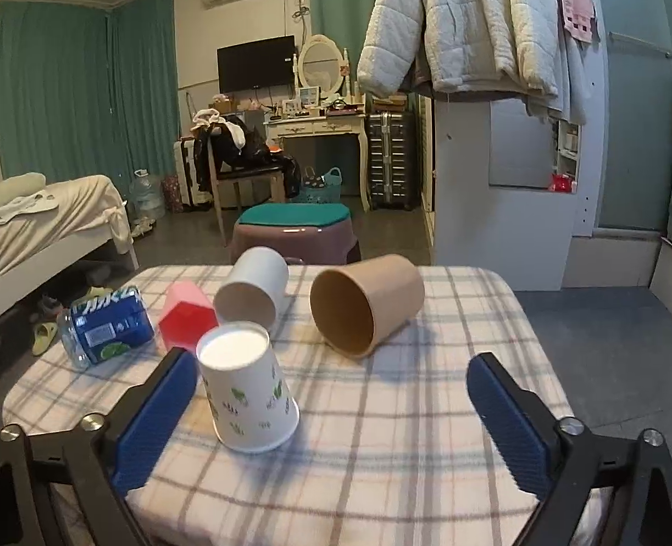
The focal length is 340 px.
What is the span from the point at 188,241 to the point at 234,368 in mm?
2180

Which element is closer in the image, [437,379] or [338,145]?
[437,379]

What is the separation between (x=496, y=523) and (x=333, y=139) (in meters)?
2.621

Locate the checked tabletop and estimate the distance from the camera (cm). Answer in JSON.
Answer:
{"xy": [388, 479], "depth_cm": 20.0}

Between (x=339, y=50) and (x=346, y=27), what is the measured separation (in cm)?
23.1

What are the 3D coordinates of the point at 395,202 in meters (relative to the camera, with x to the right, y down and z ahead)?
(0.435, -0.514, 2.416)

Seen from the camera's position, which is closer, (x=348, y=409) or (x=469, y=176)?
(x=348, y=409)

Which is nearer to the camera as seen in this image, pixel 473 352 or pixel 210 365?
pixel 210 365

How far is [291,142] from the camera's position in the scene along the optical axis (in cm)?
253.9

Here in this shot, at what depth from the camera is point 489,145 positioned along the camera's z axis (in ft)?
3.531

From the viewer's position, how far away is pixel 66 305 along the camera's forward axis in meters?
1.370

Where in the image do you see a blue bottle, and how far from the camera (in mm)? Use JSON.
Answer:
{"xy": [109, 323], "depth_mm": 305}

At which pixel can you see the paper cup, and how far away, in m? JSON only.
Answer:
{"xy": [248, 390], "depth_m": 0.209}

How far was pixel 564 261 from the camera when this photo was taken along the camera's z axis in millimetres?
1219

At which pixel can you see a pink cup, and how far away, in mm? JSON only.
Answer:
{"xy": [184, 318], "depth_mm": 311}

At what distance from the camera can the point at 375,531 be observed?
0.164 meters

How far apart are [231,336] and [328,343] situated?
0.130 metres

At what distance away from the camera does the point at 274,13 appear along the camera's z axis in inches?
88.31

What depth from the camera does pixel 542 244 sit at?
120.1 cm

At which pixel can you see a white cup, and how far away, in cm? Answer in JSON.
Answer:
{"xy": [254, 287], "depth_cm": 33.3}

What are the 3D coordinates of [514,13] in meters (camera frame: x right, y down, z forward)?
(0.543, -0.771, 0.687)

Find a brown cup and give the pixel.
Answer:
(366,304)

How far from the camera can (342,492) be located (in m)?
0.193
